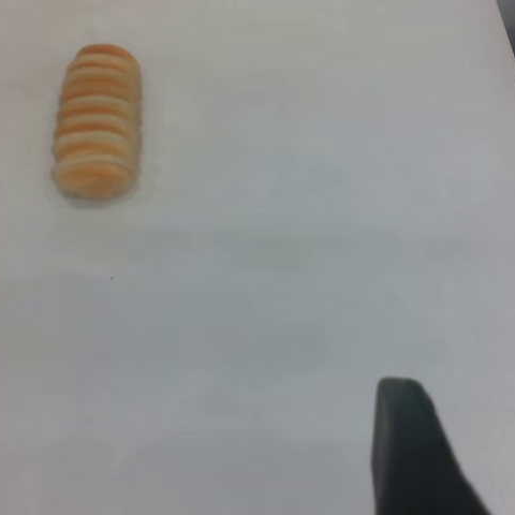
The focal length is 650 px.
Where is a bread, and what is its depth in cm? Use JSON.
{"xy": [96, 149], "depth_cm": 48.5}
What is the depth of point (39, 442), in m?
0.415
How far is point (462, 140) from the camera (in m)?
0.566
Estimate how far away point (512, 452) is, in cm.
43.0
